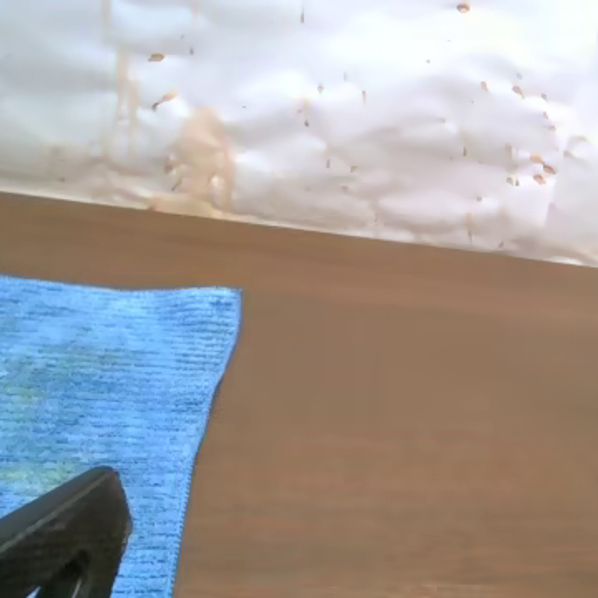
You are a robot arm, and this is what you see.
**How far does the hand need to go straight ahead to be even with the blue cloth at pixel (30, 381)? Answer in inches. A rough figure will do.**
approx. 8 inches

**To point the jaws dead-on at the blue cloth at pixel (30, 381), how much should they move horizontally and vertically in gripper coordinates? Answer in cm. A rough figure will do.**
left: 23 centimeters, down: 12 centimeters

